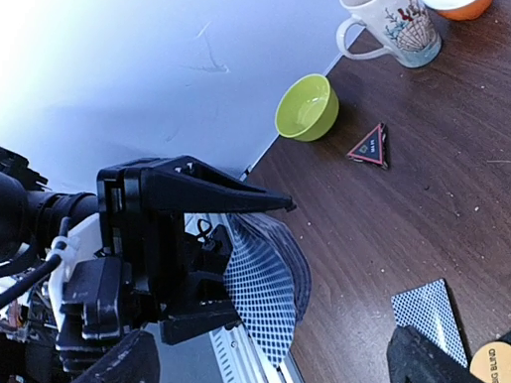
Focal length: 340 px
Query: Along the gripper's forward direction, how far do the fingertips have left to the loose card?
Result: about 14.8 cm
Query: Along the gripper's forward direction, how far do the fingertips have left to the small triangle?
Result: about 34.9 cm
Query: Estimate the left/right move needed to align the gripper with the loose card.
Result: right: 16.2 cm
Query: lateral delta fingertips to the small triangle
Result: right: 13.4 cm
